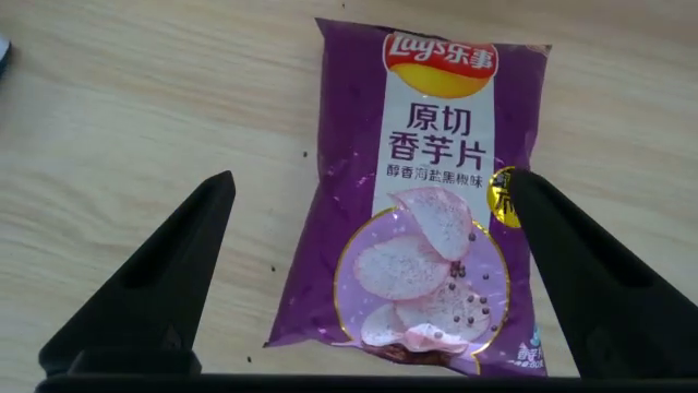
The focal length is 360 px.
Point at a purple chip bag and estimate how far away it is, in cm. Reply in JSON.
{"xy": [424, 218], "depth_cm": 19.9}
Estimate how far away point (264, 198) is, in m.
0.261
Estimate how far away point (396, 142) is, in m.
0.208
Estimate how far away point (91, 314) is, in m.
0.067
